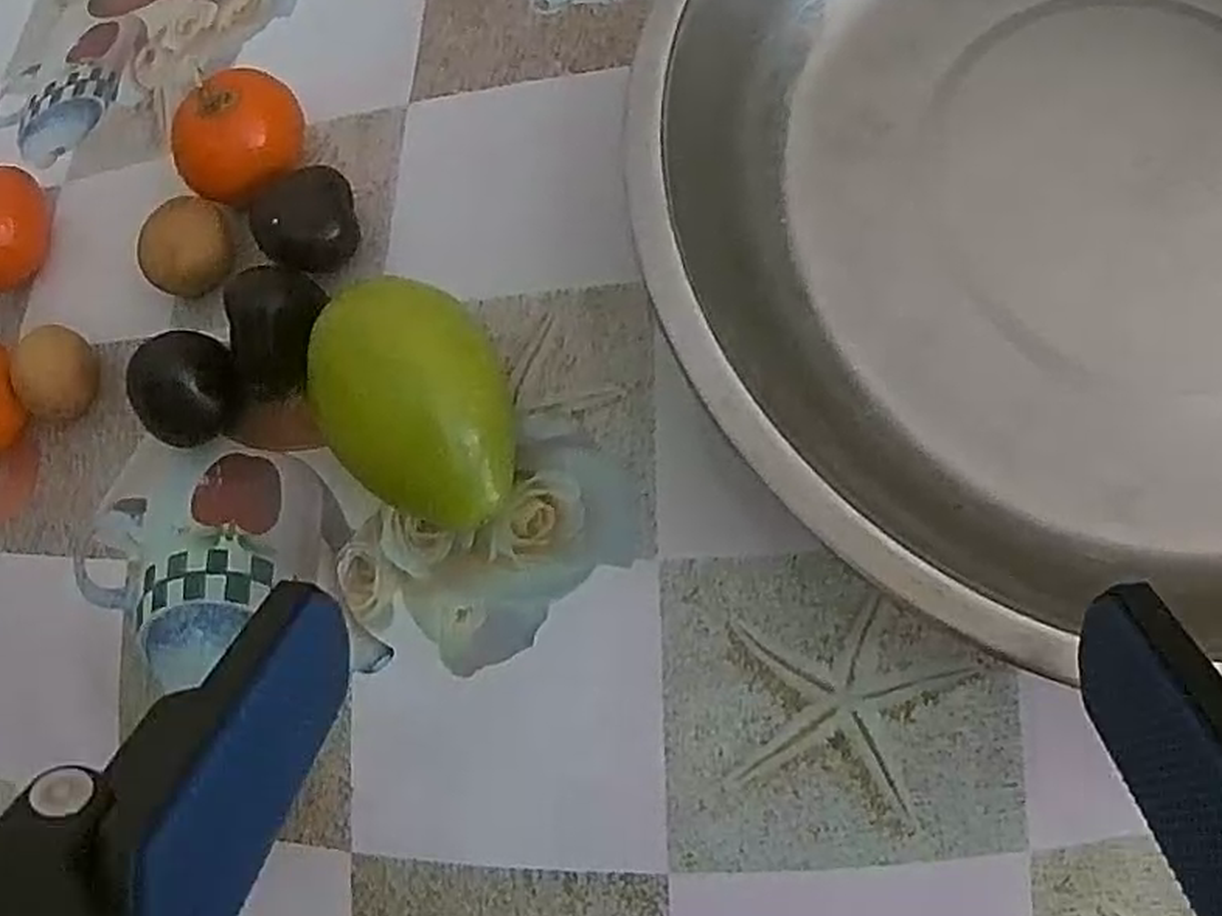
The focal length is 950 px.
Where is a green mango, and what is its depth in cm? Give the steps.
Location: (404, 379)
Edges: (410, 280), (410, 514)
Apparent size = 514 - 280 = 234 px
True size ≈ 4.5 cm
Distance = focal length * true size / apparent size = 950 * 4.5 / 234 = 18.3 cm
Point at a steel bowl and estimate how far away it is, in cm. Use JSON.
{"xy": [1112, 191], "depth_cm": 19.8}
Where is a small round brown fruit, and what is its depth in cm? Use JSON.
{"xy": [52, 359], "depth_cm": 20.3}
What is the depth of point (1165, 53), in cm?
21.0
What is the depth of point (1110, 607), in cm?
10.0
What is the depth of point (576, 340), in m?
0.203
